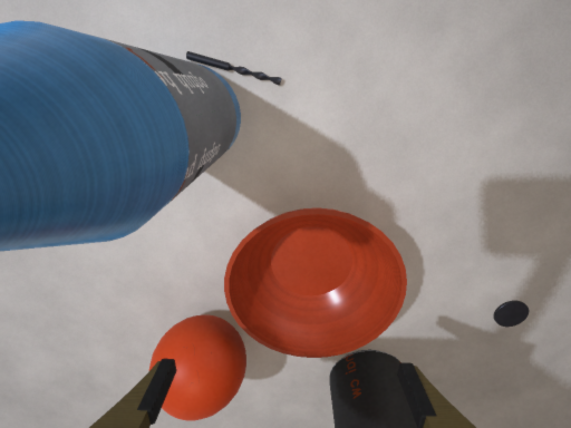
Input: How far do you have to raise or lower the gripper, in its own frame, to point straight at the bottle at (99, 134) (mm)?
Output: up 115 mm
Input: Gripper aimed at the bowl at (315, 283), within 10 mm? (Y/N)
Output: N
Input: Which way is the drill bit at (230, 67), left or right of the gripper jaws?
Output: left
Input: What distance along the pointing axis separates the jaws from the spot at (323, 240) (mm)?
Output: 74 mm
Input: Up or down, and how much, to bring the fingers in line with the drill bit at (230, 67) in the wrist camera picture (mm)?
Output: up 137 mm
